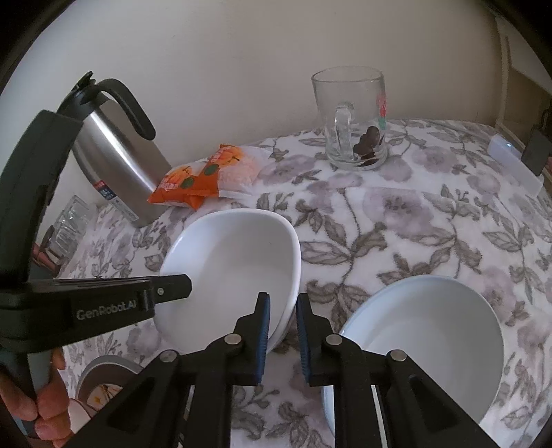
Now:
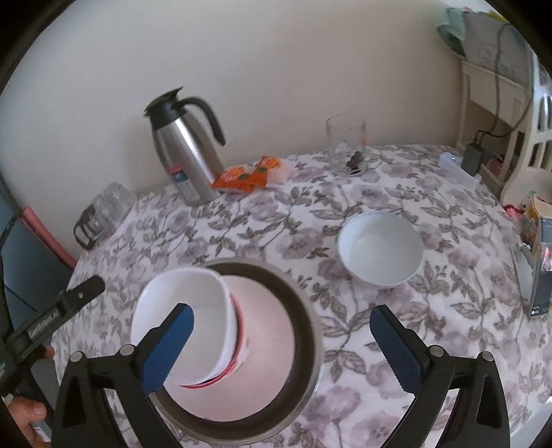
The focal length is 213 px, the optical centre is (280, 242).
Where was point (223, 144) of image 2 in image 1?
[151, 137]
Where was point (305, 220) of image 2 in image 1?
hidden
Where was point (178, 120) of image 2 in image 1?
[93, 114]
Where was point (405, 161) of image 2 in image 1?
[444, 145]
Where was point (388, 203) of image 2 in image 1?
[433, 224]
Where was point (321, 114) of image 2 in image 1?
[309, 76]
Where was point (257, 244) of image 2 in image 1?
hidden
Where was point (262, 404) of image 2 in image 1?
out of view
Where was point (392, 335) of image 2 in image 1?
on the gripper
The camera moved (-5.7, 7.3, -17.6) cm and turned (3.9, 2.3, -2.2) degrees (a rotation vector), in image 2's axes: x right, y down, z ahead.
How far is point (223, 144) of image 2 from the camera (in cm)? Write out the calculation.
Match in image 1: (151, 137)
Lens distortion: too large to triangulate
Depth ≈ 39.8 cm
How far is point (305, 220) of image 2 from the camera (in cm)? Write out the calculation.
Match in image 1: hidden, so can't triangulate
Depth ≈ 37.2 cm
